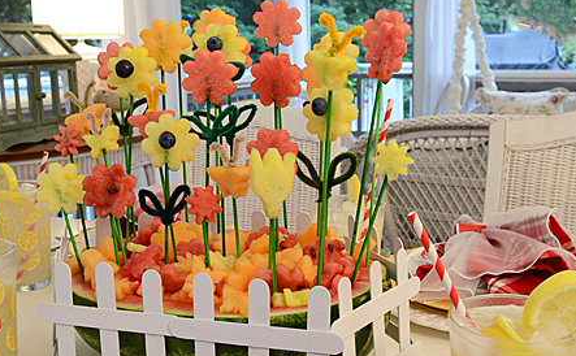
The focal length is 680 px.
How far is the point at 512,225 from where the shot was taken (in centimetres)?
102

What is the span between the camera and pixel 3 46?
244 centimetres

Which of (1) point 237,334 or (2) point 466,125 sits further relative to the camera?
(2) point 466,125

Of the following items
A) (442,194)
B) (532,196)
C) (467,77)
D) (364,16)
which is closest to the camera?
(532,196)

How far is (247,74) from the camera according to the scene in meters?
5.65

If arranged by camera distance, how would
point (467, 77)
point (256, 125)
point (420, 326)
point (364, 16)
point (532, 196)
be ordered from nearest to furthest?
point (420, 326)
point (532, 196)
point (256, 125)
point (467, 77)
point (364, 16)

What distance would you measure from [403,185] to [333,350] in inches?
67.4

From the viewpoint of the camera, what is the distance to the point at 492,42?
5.41 m

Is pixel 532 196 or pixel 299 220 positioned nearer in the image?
pixel 299 220

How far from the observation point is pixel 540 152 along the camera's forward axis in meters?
1.39

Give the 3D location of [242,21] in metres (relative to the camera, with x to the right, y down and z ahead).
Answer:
(-0.39, -1.34, 5.82)

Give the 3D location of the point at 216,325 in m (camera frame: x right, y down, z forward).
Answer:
(-0.07, 0.15, 0.66)

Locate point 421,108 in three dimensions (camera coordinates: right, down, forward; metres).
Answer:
(1.04, -0.54, 5.30)

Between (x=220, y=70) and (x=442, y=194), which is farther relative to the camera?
(x=442, y=194)

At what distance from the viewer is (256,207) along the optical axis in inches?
72.4

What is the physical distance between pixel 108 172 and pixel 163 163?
0.08 meters

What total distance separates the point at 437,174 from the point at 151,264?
158 centimetres

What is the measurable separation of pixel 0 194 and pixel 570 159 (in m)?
1.07

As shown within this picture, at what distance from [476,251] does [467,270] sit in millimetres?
34

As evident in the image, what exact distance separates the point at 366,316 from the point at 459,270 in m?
0.33

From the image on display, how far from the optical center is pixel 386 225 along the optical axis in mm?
2177

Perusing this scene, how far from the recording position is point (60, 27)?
2.75 m

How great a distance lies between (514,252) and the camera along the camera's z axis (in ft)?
3.15
